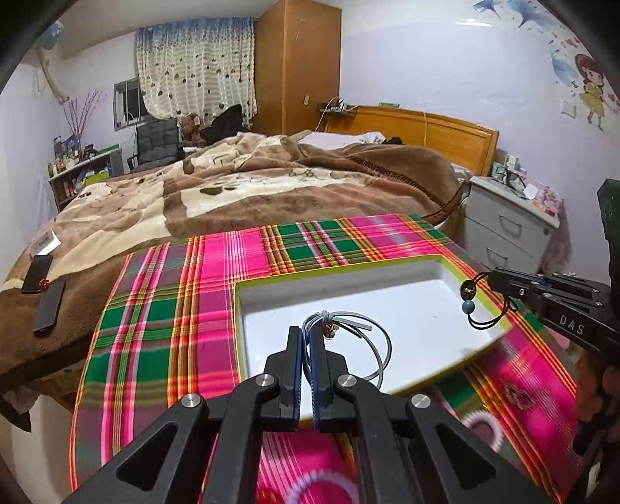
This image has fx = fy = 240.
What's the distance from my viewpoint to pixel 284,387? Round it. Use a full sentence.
The scene depth at pixel 284,387 is 7 centimeters.
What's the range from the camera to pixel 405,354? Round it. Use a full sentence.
Relative to the camera, pixel 405,354 sits at a depth of 21 centimeters.
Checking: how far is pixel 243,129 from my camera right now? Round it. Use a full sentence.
In camera coordinates, pixel 243,129 has a depth of 214 centimeters.
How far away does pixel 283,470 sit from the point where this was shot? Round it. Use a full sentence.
Looking through the camera, pixel 283,470 is about 12 centimeters away.
